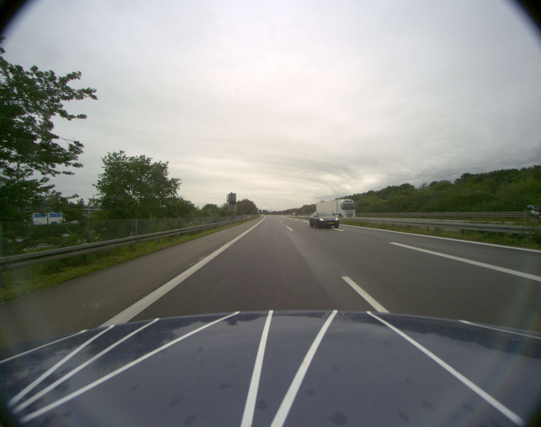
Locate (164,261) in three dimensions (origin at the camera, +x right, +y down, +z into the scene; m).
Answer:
(-4.02, 1.74, 7.17)

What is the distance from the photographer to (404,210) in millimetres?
35803

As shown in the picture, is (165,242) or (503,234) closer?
(503,234)

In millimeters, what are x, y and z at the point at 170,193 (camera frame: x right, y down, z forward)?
(-14819, -3251, 27748)

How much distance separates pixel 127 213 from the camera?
66.2 ft

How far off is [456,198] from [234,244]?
33.9m

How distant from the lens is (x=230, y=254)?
797cm

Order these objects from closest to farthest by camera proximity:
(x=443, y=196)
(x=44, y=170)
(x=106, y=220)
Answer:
1. (x=44, y=170)
2. (x=106, y=220)
3. (x=443, y=196)

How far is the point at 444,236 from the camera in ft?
32.1

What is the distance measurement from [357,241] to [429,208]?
29.0m

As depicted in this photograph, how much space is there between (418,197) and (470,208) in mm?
11762

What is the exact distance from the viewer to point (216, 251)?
8764 mm

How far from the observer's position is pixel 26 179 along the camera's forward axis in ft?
41.2

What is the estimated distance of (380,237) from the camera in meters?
11.1

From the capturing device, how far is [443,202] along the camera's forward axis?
2879 cm

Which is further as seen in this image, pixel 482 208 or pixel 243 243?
pixel 482 208

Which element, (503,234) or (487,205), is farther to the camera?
(487,205)

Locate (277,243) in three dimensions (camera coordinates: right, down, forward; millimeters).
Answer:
(332, 1516, 10215)

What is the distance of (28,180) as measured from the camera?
12.5m

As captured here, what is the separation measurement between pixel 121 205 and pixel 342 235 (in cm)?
2350

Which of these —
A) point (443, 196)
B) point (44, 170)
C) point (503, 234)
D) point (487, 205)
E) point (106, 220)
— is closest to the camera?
point (503, 234)

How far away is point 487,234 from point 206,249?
12.7 metres

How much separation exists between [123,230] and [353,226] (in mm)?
23733
